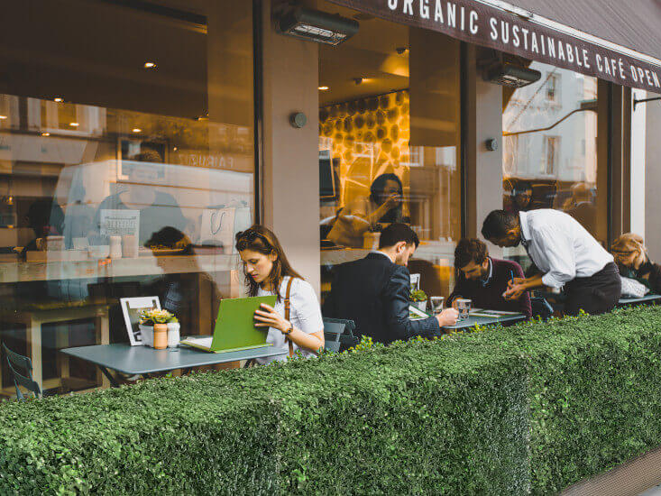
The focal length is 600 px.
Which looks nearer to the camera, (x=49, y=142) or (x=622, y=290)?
(x=49, y=142)

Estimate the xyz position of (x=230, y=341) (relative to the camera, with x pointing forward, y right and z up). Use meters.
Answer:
(3.43, -0.57, -0.53)

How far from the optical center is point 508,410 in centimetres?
250

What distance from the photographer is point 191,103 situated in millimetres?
5446

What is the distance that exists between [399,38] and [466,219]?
2.14m

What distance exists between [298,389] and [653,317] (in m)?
2.58

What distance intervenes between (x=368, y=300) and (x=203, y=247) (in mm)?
1968

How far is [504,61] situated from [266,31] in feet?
10.1

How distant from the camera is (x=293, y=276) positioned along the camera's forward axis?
3.88 meters

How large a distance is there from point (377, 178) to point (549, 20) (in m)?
3.06

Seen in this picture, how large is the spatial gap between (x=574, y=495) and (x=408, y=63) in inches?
200

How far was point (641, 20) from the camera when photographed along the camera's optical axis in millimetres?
5084

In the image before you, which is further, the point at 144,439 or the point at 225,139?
the point at 225,139

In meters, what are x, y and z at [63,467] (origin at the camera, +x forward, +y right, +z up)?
(1.44, -0.64, -0.52)

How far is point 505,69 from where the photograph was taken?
6682 mm

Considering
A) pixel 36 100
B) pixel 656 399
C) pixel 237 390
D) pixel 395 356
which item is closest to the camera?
pixel 237 390

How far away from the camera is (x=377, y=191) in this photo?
679 cm

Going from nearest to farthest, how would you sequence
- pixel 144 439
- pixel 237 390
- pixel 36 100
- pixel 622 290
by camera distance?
pixel 144 439 < pixel 237 390 < pixel 36 100 < pixel 622 290

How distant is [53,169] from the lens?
4838mm

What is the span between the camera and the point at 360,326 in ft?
12.8

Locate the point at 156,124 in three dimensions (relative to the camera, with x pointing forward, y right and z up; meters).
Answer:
(5.32, -1.54, 1.09)

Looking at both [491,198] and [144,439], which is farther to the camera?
[491,198]

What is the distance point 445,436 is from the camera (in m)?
2.27
